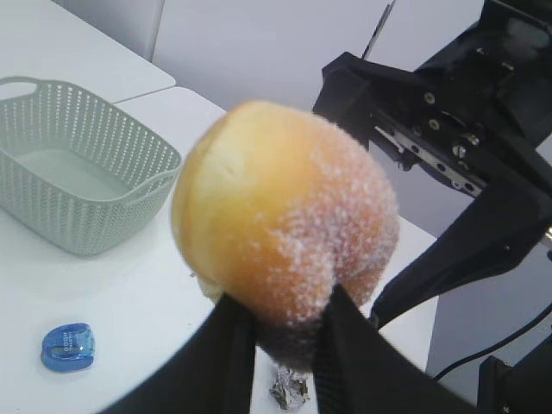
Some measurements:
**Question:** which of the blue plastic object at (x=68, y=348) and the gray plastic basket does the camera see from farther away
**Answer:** The gray plastic basket.

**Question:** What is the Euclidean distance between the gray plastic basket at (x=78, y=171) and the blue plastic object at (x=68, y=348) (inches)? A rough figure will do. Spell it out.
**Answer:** Ten inches.

